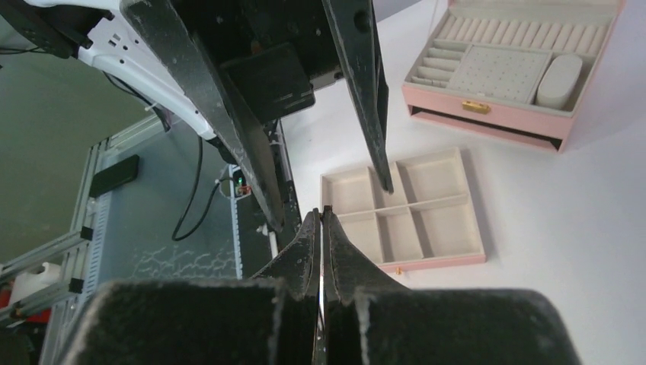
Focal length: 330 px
> Distance of the point at <69, 106> from the lens? Use mm. Number only.
1030
> Is the separation between the point at <203, 143> and the camera under 310 mm?
No.
> How far apart, point to point, are the point at <345, 126> and the point at <69, 106>? Use mm. Number only.
955
> Which is nearer to the camera, would you say: the point at <287, 169> or the point at <100, 244>?
point at <287, 169>
> Less than 200 mm between the lens and the point at <170, 82>?
No.
> In the actual world, the point at <100, 244> is how far from the point at <203, 143>? Use mm. Number only.
316
> Tell me how far into the scene the point at <288, 112> sits, measured from the camera. Use mm. Number only.
211
